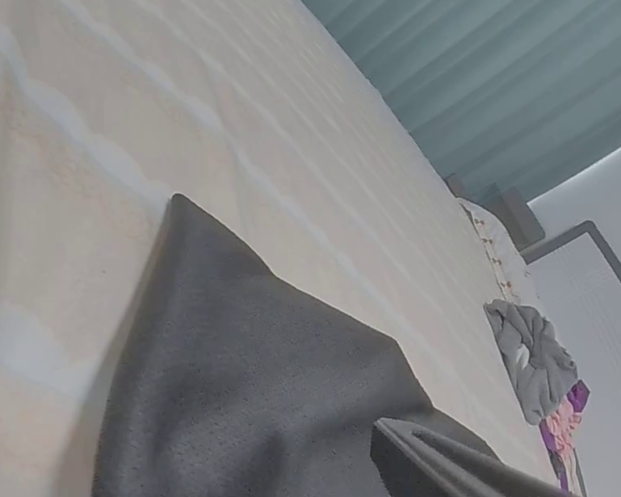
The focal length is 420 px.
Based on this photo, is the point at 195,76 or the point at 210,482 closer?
the point at 210,482

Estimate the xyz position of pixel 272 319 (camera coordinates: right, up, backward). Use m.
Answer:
(-0.014, -0.027, -0.161)

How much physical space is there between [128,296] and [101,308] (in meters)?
0.011

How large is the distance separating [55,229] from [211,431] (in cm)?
7.3

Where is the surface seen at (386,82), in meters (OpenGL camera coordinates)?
(0.319, 0.642, -1.623)

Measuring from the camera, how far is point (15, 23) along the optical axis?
0.118 metres

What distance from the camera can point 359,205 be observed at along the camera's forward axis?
0.385 m

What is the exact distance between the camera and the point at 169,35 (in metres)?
0.228

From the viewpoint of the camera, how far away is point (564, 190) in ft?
6.491

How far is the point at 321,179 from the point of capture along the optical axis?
12.97 inches

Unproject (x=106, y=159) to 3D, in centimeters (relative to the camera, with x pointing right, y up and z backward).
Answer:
(-6.9, 3.1, -13.1)

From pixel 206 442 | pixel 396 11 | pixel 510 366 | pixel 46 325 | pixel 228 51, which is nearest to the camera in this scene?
pixel 46 325

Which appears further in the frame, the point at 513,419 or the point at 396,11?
the point at 396,11

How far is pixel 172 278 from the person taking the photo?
0.129 metres

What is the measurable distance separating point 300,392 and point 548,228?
208.9 centimetres

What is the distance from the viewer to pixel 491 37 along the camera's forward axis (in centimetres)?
152.5

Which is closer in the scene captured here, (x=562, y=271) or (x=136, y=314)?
(x=136, y=314)

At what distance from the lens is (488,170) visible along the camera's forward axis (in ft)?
6.491

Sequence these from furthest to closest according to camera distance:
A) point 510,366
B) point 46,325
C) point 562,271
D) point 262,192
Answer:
1. point 562,271
2. point 510,366
3. point 262,192
4. point 46,325

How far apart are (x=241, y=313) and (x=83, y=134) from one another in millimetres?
85

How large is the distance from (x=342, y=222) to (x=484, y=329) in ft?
1.667

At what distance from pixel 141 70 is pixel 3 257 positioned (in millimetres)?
132

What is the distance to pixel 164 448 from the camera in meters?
0.101
